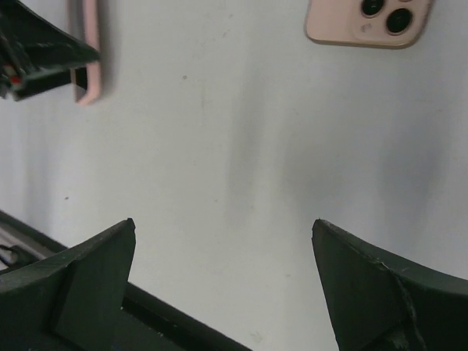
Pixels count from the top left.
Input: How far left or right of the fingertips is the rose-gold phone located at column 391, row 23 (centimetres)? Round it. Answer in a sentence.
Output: The arm's lateral step to align the jaws with the rose-gold phone located at column 391, row 23 is 10 centimetres right.
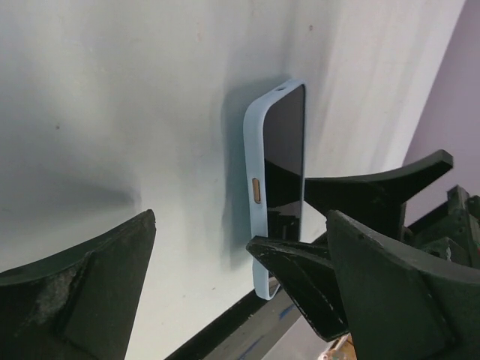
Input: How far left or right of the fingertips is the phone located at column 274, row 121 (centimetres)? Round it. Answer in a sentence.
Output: The arm's lateral step to align the jaws with the phone located at column 274, row 121 is 2 centimetres right.
